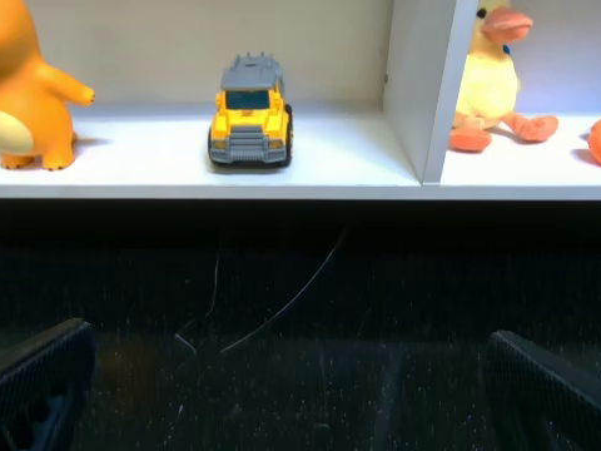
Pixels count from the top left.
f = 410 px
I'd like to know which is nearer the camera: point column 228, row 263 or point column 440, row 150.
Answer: Point column 440, row 150
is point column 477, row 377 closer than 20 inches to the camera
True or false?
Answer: True
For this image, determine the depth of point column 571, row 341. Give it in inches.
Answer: About 11.8 inches
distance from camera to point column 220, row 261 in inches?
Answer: About 14.6 inches
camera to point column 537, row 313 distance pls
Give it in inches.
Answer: About 12.7 inches
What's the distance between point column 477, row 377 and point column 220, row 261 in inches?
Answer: About 8.8 inches
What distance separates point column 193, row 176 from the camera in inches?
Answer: About 12.1 inches
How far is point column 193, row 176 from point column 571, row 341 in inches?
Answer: About 11.7 inches
